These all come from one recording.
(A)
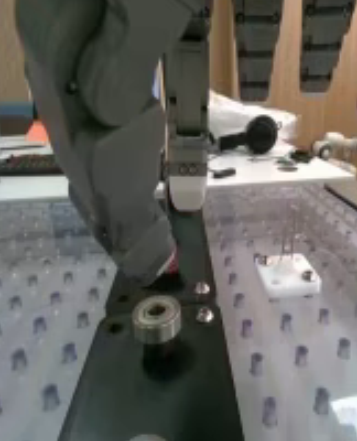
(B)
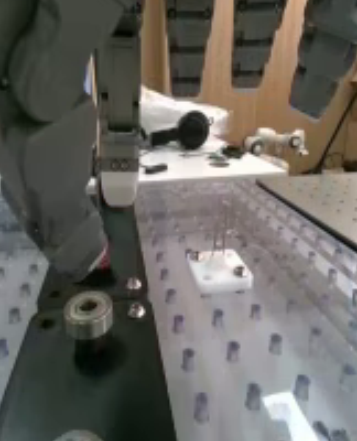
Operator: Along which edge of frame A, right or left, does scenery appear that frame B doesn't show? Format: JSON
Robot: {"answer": "left"}
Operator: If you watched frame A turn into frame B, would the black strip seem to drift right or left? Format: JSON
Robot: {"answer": "left"}
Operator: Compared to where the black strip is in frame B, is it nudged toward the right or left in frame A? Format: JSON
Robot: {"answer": "right"}
